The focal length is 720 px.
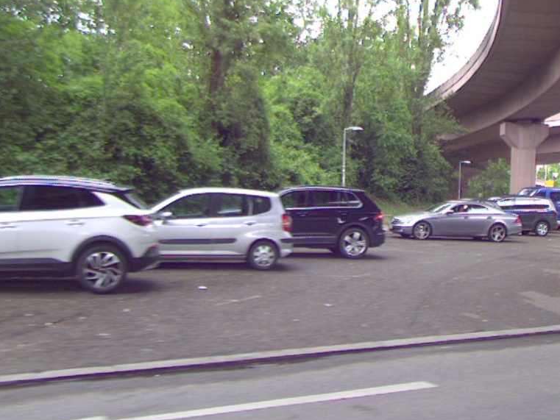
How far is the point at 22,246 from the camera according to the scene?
1065 cm

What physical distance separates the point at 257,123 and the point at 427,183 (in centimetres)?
2280

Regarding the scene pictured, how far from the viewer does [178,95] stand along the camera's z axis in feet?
94.8

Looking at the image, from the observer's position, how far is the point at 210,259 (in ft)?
48.2

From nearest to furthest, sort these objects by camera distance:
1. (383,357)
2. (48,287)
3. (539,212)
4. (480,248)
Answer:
(383,357) → (48,287) → (480,248) → (539,212)

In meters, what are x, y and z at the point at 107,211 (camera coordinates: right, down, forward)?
(-2.52, 0.03, 10.88)

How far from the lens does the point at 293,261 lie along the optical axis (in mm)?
14789

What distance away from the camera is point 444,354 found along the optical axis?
7.92m

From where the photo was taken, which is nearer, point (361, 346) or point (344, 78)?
point (361, 346)

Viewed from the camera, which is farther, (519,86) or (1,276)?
(519,86)

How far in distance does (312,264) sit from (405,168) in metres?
32.6

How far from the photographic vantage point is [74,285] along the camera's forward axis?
437 inches

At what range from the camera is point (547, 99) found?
176 ft

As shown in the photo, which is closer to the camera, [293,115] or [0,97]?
[0,97]

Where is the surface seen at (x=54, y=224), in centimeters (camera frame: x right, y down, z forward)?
(-322, 21, 1069)

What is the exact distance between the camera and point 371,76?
35.8m

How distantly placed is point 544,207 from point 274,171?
475 inches

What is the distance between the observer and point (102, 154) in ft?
76.9

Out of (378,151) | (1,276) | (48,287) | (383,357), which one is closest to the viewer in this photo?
(383,357)

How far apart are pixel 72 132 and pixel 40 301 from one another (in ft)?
45.9

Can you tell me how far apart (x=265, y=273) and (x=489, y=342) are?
4.95 metres

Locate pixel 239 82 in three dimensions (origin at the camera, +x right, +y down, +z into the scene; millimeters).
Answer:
(-1471, -4571, 27355)

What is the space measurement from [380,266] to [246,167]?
15.1 meters
